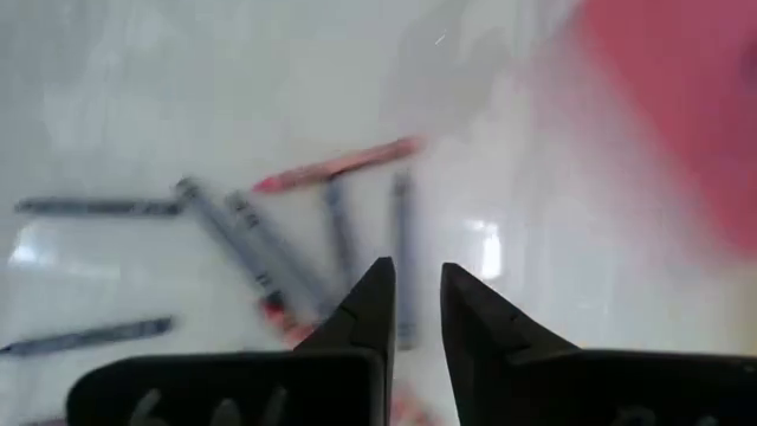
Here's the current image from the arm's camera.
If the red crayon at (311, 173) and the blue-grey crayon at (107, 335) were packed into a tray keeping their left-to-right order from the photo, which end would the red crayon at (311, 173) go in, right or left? Right
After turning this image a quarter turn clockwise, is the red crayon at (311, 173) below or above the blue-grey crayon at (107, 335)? Below
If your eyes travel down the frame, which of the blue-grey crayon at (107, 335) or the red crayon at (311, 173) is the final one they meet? The blue-grey crayon
